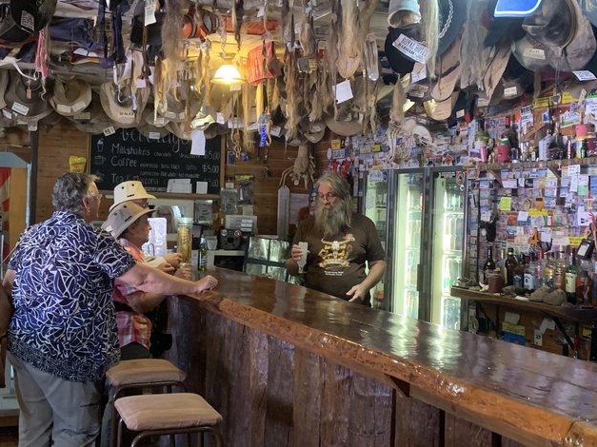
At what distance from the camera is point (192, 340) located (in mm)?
3966

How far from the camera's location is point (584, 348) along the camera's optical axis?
16.3 ft

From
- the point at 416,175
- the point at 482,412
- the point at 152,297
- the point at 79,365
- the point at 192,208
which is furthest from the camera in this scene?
the point at 192,208

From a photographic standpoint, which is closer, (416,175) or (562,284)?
(562,284)

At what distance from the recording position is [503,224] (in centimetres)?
573

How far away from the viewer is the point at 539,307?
483cm

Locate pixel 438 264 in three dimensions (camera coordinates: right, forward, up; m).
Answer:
(1.34, 6.65, -0.40)

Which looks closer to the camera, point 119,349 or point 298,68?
point 119,349

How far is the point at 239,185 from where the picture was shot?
8814 mm

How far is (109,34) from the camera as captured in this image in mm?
5008

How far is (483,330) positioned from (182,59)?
10.7 ft

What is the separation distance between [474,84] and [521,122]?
3.58 ft

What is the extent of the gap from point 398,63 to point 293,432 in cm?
243

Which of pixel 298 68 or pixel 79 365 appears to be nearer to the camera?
pixel 79 365

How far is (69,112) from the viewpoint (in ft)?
23.5

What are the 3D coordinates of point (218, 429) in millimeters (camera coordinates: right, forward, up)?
(-291, 2541, -751)

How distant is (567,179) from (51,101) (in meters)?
4.96

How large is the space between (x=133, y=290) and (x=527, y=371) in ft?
7.62

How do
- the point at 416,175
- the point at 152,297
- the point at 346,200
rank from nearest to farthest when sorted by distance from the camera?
the point at 152,297, the point at 346,200, the point at 416,175

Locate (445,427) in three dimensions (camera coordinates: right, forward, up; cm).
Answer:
(43, 202, -59)

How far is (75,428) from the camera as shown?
3.13 m

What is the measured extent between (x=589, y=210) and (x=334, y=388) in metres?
3.17

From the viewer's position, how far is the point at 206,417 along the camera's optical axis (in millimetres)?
2496
